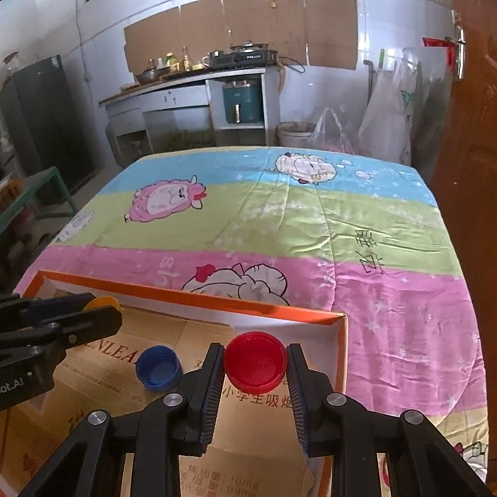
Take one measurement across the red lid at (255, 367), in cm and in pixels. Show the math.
Actual size ≈ 3.1 cm
Endpoints: (255, 331), (255, 394)
Size in pixels = 394 - 331 = 63 px
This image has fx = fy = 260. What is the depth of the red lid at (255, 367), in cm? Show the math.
Distance from the camera = focal length × actual size / size in pixels = 260 × 3.1 / 63 = 12.8 cm
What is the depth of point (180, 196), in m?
0.315
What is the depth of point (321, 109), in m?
1.439
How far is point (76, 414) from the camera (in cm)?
13.5
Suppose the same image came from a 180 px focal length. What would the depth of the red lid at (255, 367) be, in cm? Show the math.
Distance from the camera = focal length × actual size / size in pixels = 180 × 3.1 / 63 = 8.9 cm
